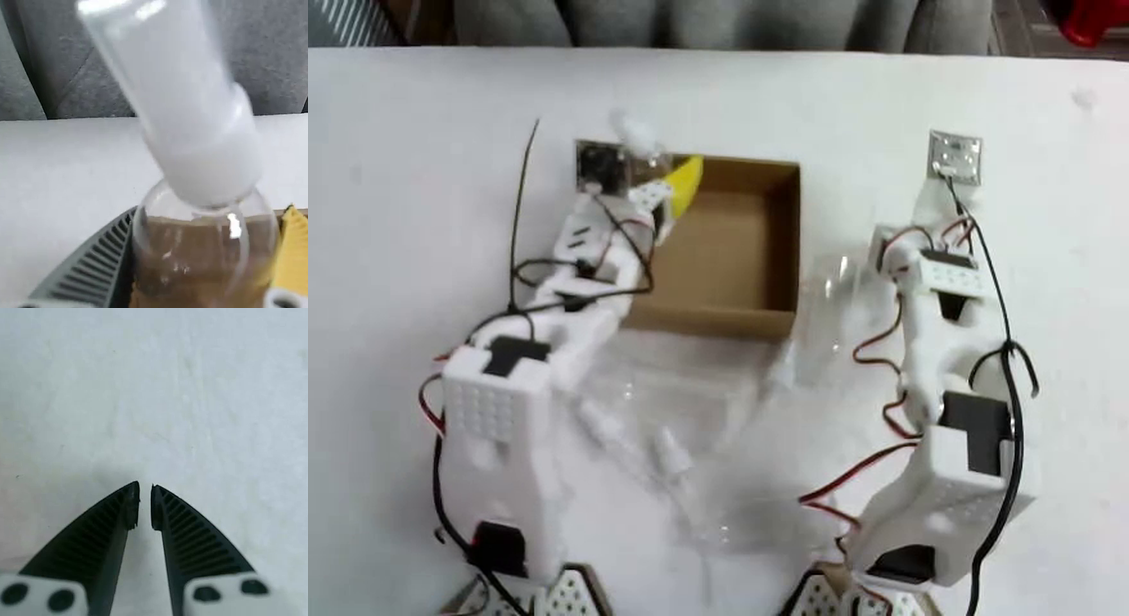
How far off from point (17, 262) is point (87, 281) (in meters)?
0.106

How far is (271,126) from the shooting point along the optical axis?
0.278m

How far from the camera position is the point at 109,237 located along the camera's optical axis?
4.03 inches

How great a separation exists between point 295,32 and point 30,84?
26.8cm

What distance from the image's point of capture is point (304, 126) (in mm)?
279

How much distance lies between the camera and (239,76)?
0.983 ft

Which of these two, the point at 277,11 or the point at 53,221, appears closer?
the point at 53,221

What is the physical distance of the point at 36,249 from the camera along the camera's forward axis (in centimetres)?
17.5

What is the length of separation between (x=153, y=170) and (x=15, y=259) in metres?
0.108

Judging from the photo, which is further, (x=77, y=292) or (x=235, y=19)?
(x=235, y=19)

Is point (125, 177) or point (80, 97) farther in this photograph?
point (80, 97)

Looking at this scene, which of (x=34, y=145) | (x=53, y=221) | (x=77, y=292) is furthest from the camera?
(x=34, y=145)

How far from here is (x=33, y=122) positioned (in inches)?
11.14

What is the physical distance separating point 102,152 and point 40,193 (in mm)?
60

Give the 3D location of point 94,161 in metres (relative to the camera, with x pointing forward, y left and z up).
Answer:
(0.238, 0.048, -0.006)

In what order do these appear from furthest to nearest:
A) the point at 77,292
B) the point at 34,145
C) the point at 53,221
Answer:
the point at 34,145 → the point at 53,221 → the point at 77,292

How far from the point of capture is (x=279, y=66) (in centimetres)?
29.5

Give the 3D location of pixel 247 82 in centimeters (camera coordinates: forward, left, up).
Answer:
(30.5, -10.0, 7.7)

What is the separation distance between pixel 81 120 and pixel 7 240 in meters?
0.135

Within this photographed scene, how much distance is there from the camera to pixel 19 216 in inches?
7.64

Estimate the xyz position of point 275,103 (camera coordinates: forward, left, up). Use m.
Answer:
(0.321, -0.138, 0.057)

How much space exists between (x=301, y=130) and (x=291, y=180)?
7.9 centimetres

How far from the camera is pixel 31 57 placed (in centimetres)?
28.9
